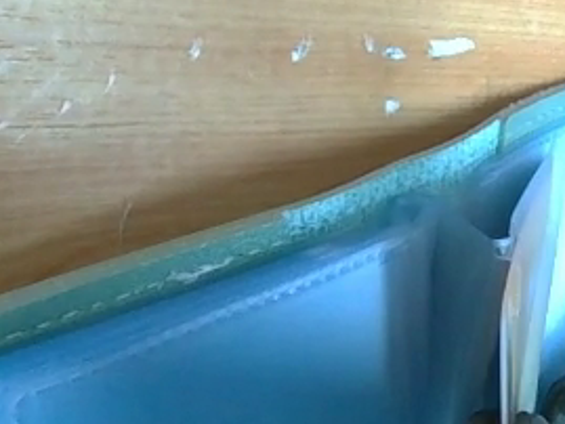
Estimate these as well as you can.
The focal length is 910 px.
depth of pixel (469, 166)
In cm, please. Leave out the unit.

14.4

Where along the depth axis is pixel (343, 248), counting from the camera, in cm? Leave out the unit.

13.6

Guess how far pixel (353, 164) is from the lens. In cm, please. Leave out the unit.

13.4

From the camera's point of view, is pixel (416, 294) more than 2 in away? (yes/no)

Yes

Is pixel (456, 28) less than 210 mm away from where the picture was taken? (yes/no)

Yes

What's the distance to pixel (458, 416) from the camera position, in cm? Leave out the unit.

15.3

